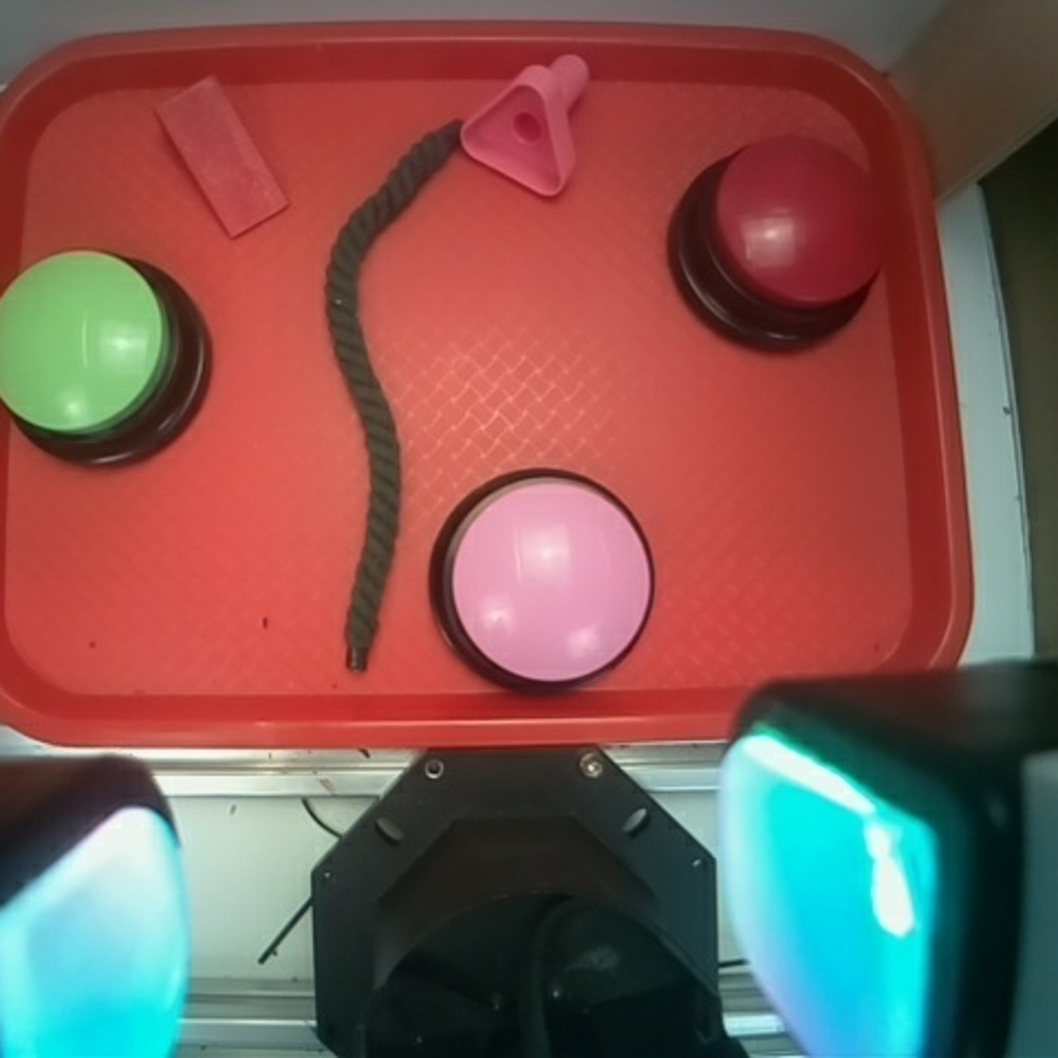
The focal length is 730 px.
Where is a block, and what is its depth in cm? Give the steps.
Position in the image: (223, 157)
Edges: (189, 175), (250, 139)
Size in the image = sqrt((250 - 189)**2 + (175 - 139)**2) = 71 px
True size ~ 3.0 cm
Distance from the camera = focal length * true size / size in the image = 730 * 3.0 / 71 = 30.8 cm
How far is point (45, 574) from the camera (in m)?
0.293
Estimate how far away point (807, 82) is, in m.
0.313
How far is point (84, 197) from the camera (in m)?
0.307
